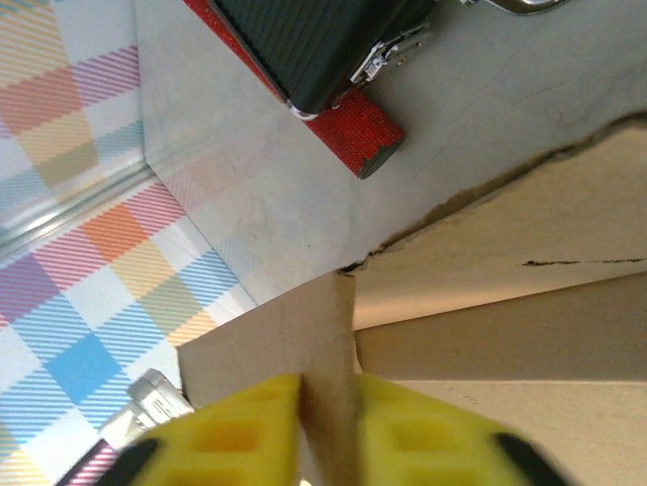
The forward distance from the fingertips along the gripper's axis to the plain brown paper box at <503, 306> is 5.1 in.
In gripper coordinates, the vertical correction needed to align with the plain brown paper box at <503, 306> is 2.6 in down.
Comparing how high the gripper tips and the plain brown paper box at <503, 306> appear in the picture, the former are lower.
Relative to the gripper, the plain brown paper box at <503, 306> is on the right.
